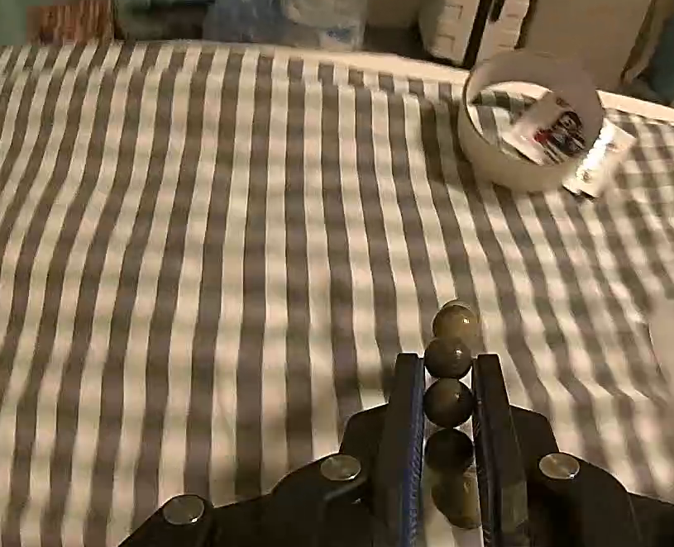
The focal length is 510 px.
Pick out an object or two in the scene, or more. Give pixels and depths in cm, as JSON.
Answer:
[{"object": "white round bowl", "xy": [487, 153], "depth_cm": 26.4}, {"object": "grey-and-white checked bedcover", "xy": [131, 211], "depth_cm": 25.7}]

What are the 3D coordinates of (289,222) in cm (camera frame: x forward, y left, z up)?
(25.9, 2.4, 2.6)

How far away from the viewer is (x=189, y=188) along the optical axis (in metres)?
0.266

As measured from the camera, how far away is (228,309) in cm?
22.7

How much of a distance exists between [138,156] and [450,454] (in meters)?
0.242

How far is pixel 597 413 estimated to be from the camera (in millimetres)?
203

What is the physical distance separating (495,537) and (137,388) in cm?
17.3

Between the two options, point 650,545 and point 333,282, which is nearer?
point 650,545

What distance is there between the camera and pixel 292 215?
0.262 m

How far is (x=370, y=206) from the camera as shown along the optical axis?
0.269m

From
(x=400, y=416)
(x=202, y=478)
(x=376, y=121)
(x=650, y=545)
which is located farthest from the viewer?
(x=376, y=121)

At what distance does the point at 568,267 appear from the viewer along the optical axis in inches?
10.05

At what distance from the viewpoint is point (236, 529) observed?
0.075 meters

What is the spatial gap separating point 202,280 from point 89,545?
0.131 meters

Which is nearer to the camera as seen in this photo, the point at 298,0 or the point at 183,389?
the point at 183,389

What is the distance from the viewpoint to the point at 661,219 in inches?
10.55

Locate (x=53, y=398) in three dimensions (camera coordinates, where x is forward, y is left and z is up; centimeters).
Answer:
(19.4, 12.8, -5.6)

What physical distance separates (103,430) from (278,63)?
25.4 centimetres
